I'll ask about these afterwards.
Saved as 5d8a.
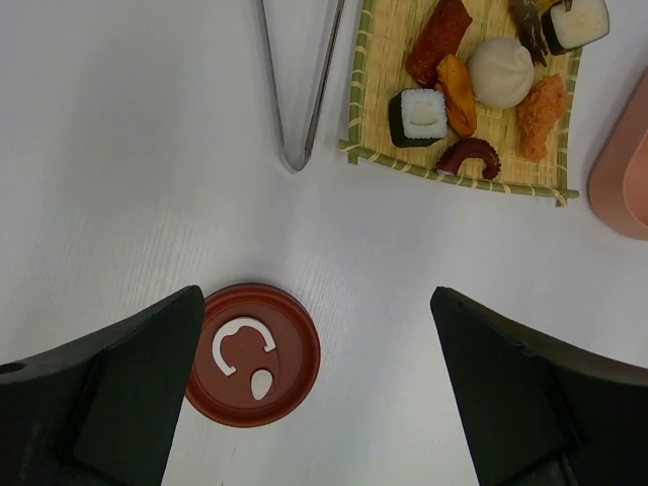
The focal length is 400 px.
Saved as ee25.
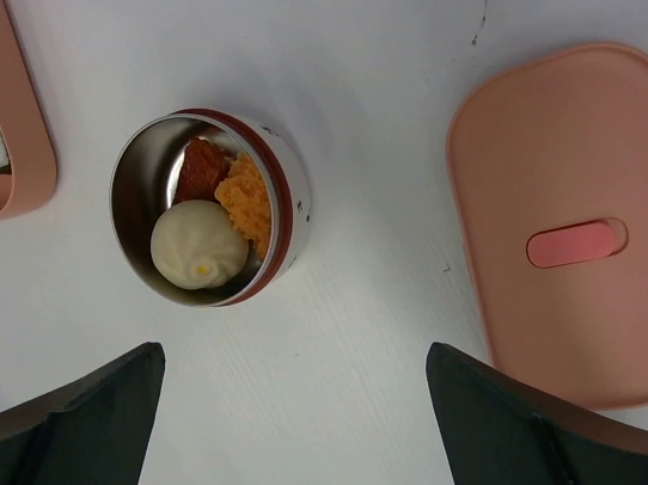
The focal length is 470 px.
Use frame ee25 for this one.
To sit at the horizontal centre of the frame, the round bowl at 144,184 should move right.
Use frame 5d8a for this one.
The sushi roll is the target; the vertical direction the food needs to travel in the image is down.
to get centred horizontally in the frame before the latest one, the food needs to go left.
